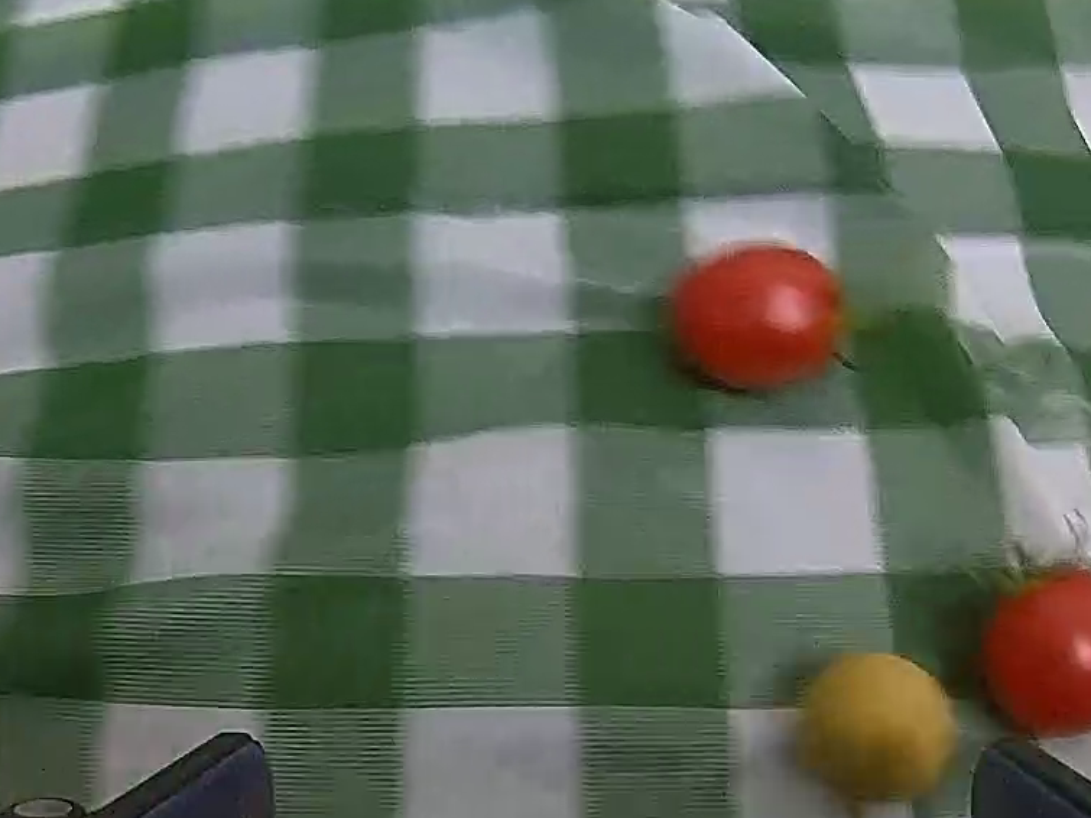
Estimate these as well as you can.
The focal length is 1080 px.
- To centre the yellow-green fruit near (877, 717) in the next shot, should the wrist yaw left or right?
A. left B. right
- B. right
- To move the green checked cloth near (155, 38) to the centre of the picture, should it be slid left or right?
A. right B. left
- A. right
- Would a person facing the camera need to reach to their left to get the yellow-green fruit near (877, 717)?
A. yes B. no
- A. yes
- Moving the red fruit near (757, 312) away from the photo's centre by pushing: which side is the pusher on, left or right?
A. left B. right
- A. left
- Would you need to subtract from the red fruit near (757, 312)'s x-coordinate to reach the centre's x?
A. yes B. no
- A. yes
